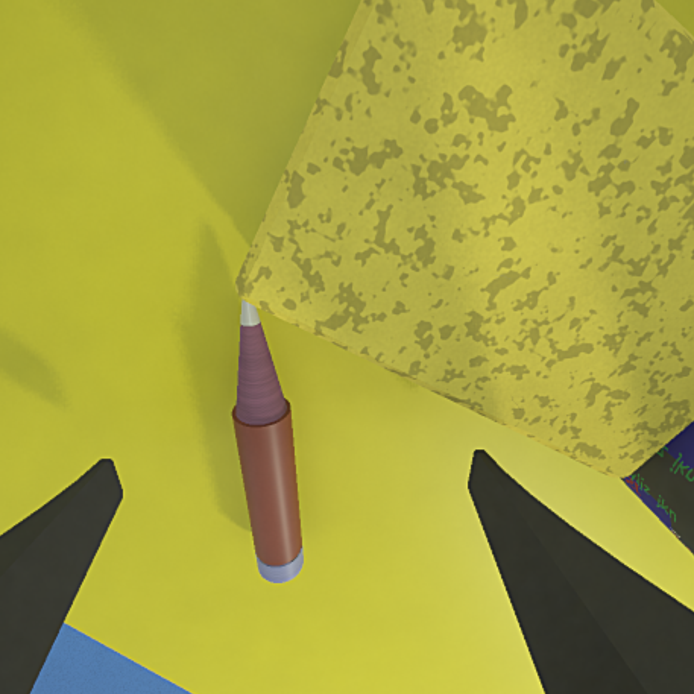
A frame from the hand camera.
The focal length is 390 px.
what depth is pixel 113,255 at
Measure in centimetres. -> about 10.2 centimetres
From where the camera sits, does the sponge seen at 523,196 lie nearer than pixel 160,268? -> yes
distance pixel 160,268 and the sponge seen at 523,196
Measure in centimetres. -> about 8.9 centimetres
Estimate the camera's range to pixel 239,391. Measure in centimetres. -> about 11.0 centimetres
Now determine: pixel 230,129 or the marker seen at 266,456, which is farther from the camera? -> the marker seen at 266,456
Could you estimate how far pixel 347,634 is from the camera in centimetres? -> about 18.9 centimetres
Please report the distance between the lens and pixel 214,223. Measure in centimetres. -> about 10.1 centimetres
